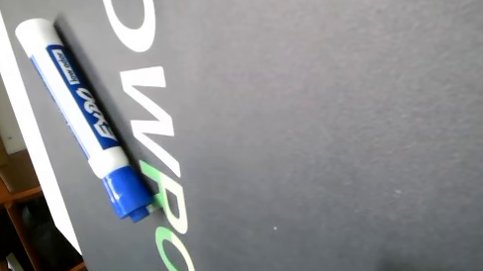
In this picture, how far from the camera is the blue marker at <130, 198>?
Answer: The distance between the lens and the blue marker at <130, 198> is 17.4 cm.
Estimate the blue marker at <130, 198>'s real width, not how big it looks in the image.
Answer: The blue marker at <130, 198> measures 1.6 cm across.
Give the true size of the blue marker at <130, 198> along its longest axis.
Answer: Tip to tip, the blue marker at <130, 198> measures about 11.9 cm.
